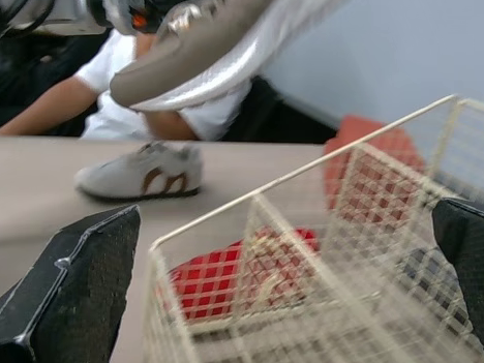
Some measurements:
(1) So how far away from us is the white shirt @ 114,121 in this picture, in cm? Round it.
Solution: Approx. 95 centimetres
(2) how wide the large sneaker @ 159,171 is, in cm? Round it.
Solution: Approx. 6 centimetres
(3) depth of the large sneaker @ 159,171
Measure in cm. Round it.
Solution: Approx. 49 centimetres
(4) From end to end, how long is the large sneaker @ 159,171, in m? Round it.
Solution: Approx. 0.15 metres
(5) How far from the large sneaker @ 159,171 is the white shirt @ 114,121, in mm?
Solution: Approx. 519 millimetres
